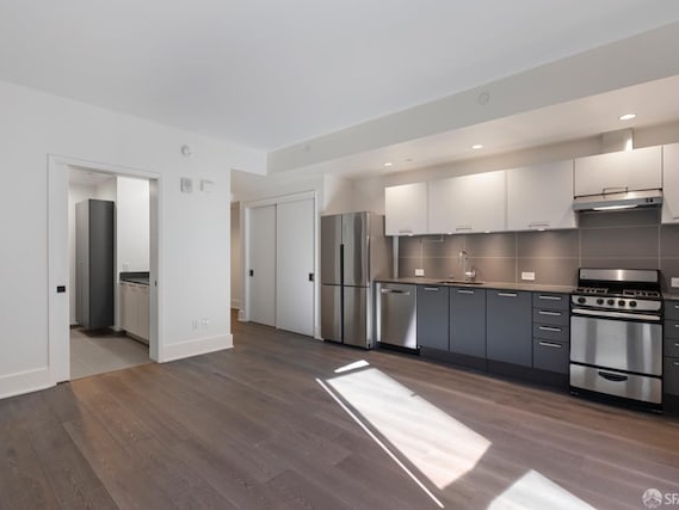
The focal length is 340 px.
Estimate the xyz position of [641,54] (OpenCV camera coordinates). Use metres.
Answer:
(2.10, -1.40, 2.36)

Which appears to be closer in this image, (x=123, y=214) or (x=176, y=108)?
(x=176, y=108)

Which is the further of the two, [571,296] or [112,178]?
[112,178]

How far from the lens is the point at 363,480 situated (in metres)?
1.93

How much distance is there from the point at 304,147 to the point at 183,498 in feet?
13.3

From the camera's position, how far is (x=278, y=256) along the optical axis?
5947 millimetres

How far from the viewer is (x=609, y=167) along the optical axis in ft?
10.5

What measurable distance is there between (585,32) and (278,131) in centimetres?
318

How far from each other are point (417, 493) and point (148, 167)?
4130mm

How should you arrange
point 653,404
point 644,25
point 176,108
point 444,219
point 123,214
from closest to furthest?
point 644,25 < point 653,404 < point 176,108 < point 444,219 < point 123,214

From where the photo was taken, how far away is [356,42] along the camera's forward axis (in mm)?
2473

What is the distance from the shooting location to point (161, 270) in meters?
4.09

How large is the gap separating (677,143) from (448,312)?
2.55 meters

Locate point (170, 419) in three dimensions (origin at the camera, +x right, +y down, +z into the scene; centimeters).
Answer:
(-131, 128, 265)

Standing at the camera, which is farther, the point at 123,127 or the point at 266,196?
the point at 266,196

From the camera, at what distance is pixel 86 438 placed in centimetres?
237

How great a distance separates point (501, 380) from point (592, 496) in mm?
1777

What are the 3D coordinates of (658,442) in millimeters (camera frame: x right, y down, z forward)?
(2191, 1287, 2335)

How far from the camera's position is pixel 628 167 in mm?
3109

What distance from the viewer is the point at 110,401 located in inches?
117

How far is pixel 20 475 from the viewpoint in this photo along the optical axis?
1.98 meters

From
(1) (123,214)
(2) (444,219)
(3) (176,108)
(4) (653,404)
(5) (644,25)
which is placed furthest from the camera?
(1) (123,214)

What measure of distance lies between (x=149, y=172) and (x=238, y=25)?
238cm
